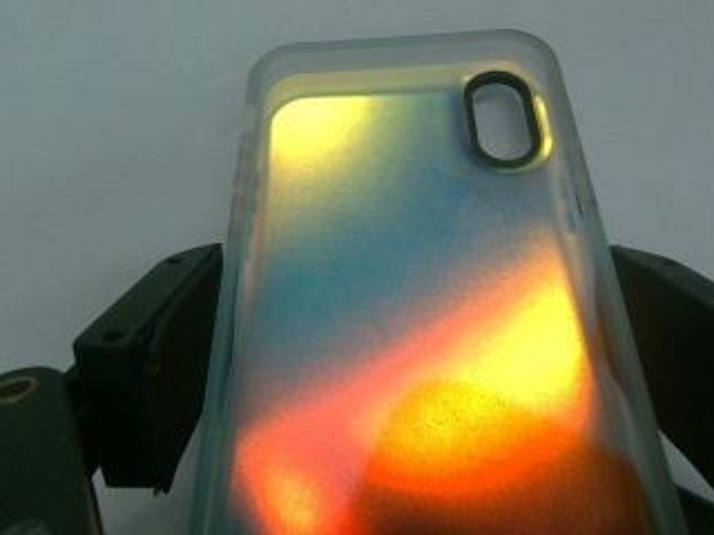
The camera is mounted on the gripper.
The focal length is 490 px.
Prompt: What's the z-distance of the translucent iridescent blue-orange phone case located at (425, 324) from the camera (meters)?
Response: ~0.084 meters

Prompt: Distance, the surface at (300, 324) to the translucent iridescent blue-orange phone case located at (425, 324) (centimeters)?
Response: ~2.2 centimeters

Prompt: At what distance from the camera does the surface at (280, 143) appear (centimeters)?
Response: ~10.0 centimeters

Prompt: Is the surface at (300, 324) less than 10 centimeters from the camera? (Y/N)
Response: Y

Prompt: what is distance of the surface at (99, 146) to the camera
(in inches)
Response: ~4.9 inches

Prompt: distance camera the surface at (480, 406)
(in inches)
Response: ~3.1 inches

